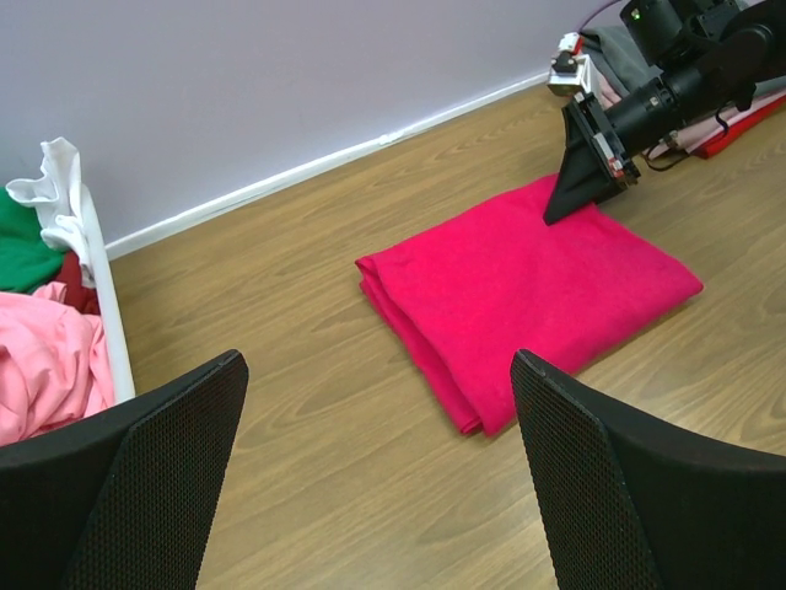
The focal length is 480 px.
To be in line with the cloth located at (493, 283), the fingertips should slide 104 millimeters to the right.
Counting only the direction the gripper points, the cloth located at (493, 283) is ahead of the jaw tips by 243 millimeters.
